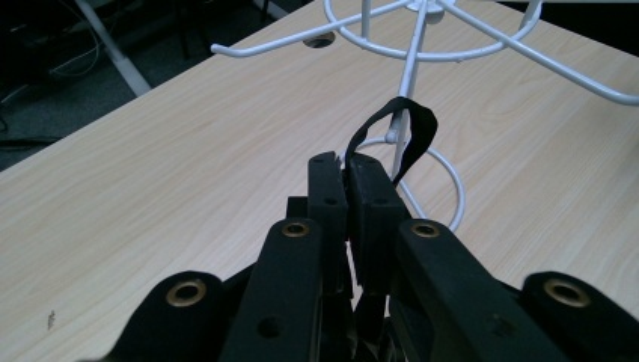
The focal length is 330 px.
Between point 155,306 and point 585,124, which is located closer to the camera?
point 155,306

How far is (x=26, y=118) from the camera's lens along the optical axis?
138.5 centimetres

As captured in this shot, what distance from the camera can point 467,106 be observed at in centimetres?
39.3

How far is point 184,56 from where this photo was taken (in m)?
1.490

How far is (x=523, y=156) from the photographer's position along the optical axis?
349 millimetres

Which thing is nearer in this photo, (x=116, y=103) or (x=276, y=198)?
(x=276, y=198)

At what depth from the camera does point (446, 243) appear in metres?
0.071

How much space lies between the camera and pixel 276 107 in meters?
0.415

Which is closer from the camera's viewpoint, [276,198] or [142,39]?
[276,198]

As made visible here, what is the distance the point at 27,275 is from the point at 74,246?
4.5 centimetres

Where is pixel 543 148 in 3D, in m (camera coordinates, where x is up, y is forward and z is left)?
(0.035, 0.352, -0.243)

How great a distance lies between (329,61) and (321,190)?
40.2 cm

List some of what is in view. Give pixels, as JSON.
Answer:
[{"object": "black strap", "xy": [406, 131]}]

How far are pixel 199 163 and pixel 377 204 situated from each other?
1.075 feet

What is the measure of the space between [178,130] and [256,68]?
0.463ft

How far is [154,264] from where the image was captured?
12.23 inches

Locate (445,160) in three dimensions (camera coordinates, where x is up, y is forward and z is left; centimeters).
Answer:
(2.2, 34.7, -13.3)

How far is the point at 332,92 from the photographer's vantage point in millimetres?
424
